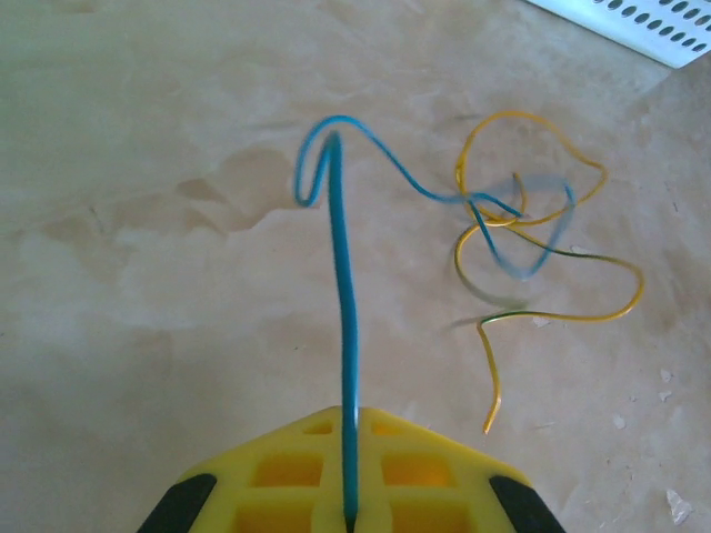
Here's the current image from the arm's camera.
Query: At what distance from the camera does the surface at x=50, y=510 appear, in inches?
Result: 3.7in.
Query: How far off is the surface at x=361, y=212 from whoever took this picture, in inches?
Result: 6.2in.
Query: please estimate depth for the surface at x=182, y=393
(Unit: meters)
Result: 0.113m.
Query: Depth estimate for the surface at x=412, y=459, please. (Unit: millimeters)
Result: 71mm.
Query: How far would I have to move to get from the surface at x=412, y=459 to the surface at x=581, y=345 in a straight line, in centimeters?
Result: 14.7cm.
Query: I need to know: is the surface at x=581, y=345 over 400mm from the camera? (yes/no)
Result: No.
